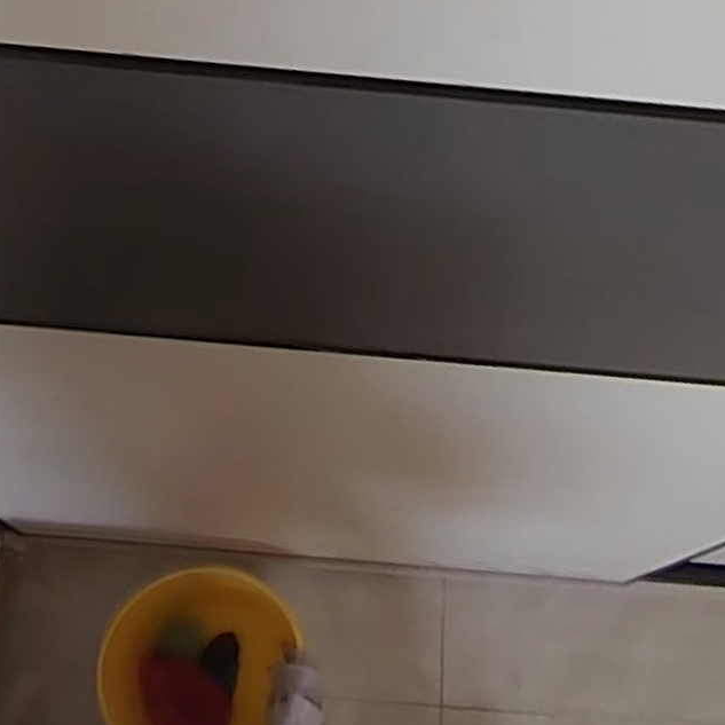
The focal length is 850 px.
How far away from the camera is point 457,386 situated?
1.277 meters

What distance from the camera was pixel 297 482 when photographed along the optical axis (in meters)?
1.246

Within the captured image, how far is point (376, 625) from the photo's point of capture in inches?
49.94

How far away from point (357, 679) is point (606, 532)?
0.433 meters

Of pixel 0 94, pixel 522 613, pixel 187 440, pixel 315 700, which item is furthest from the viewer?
pixel 522 613

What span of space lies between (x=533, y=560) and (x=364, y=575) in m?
0.258

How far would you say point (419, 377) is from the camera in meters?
1.269

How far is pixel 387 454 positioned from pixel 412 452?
1.52 inches

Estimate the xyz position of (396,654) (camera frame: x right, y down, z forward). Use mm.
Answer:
(52, 438, 1264)

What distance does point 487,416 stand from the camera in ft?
4.217

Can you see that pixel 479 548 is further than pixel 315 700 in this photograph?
Yes

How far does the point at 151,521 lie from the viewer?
1169mm

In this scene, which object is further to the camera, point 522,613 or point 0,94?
point 522,613

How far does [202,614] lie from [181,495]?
0.636 feet

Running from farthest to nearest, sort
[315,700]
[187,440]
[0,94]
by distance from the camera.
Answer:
1. [187,440]
2. [315,700]
3. [0,94]

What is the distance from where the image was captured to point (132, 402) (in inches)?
43.72

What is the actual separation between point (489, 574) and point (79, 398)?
0.660m

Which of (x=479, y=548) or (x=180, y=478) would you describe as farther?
(x=479, y=548)

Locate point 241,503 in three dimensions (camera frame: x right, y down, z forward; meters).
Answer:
(-0.176, 0.204, 1.222)

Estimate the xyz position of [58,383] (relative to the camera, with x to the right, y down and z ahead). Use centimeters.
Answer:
(-37.6, 2.6, 104.4)

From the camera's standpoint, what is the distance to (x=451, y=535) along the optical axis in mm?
1296

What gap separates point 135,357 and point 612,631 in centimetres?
81.7

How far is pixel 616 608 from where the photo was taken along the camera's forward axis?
1.296m
